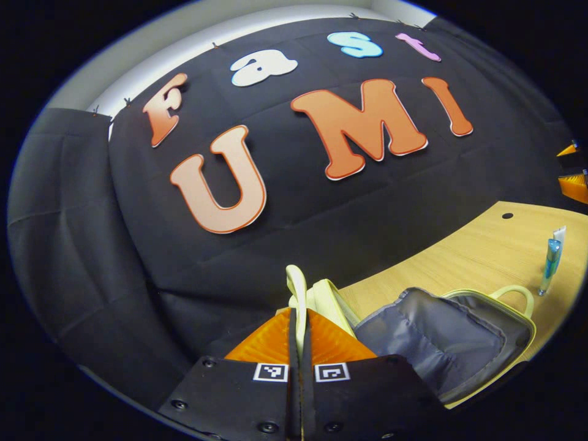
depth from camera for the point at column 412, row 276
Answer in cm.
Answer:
55.4 cm.
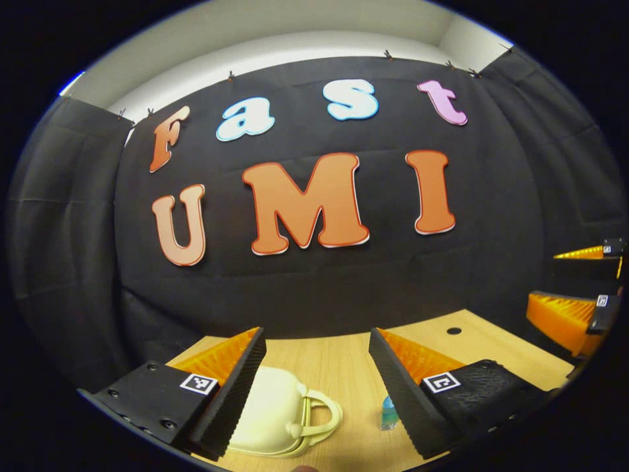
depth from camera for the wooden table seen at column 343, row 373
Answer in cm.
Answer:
49.3 cm.
